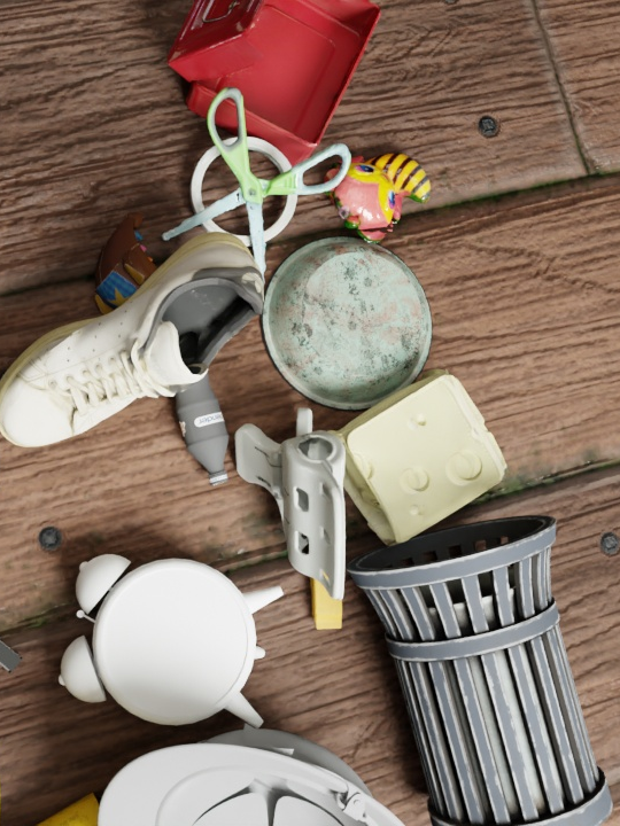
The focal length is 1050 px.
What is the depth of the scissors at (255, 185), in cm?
87.7
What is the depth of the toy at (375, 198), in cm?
92.5
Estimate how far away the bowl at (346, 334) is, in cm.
90.8
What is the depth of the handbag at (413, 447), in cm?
87.8
